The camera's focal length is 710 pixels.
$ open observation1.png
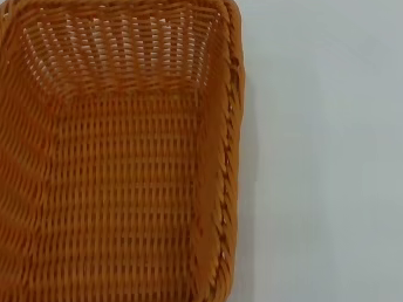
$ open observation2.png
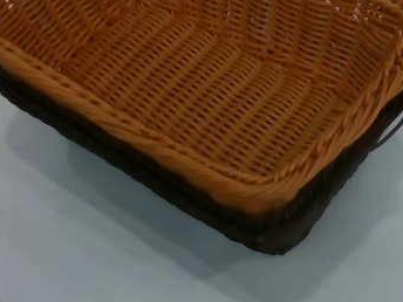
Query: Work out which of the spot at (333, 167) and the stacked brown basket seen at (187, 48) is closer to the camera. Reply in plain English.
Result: The spot at (333, 167) is nearer the lens.
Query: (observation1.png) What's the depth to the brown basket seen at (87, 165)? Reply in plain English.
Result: Its depth is about 58.3 cm.
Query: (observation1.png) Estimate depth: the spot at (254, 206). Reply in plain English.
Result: It's 54.5 cm away.
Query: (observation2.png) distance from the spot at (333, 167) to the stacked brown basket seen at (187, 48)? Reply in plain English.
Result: Approximately 21.7 cm.
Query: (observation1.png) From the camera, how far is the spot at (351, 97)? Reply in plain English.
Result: Maybe 60.3 cm.
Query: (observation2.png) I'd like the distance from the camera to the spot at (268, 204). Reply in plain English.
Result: The camera is 41.4 cm from the spot at (268, 204).
